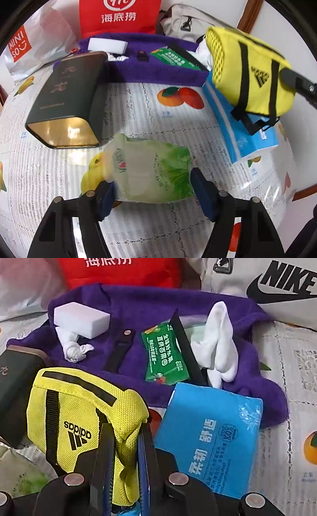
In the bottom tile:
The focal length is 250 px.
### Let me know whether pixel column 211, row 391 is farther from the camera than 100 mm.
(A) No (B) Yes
B

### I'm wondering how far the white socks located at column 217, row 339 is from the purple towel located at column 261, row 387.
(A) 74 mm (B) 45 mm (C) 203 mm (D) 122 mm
A

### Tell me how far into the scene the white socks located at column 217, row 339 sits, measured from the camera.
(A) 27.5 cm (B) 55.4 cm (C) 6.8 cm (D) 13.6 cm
A

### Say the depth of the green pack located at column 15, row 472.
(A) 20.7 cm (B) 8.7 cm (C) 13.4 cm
A

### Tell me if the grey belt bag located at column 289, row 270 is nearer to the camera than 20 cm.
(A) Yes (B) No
B

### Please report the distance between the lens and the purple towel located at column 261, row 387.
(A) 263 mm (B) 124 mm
A

